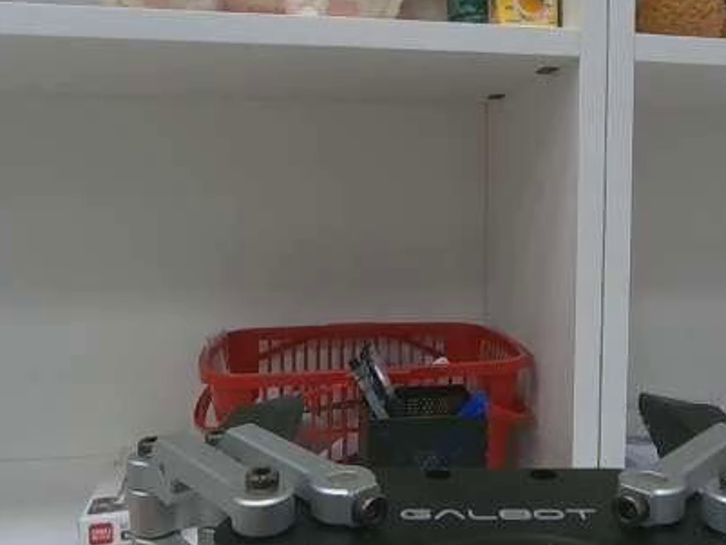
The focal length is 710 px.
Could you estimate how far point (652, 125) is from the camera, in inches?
27.4 in
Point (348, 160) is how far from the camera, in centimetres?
67.3 cm
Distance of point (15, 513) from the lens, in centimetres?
56.9 cm
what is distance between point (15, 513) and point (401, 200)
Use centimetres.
40.6 cm
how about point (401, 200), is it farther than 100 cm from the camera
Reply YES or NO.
NO
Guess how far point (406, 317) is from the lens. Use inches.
27.3 in
